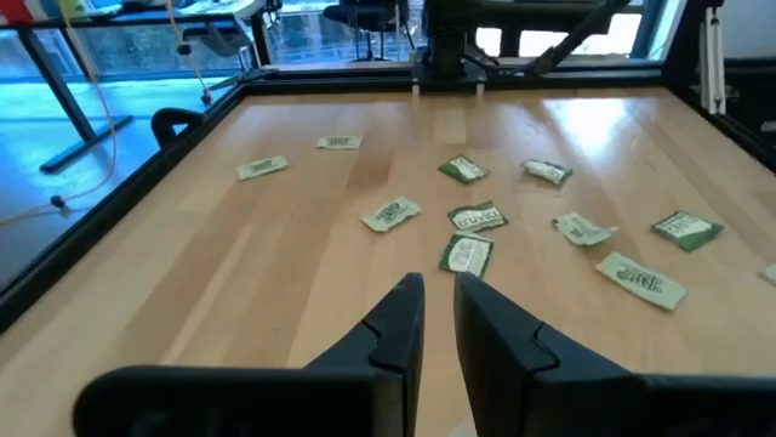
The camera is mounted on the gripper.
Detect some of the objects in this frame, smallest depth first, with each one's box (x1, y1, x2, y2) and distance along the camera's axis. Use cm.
green tea bag packet: [595, 252, 687, 311], 30.9 cm
green tea bag packet: [439, 232, 493, 277], 35.3 cm
green tea bag packet: [651, 210, 724, 252], 35.3 cm
green tea bag packet: [553, 212, 618, 246], 36.6 cm
green tea bag packet: [447, 202, 508, 232], 39.5 cm
green tea bag packet: [360, 197, 421, 232], 40.6 cm
green tea bag packet: [521, 159, 572, 186], 43.4 cm
green tea bag packet: [439, 155, 490, 185], 46.5 cm
green tea bag packet: [236, 157, 289, 181], 49.5 cm
green tea bag packet: [316, 136, 363, 149], 54.4 cm
black desk: [0, 0, 270, 172], 210.4 cm
black office chair: [182, 0, 283, 104], 267.6 cm

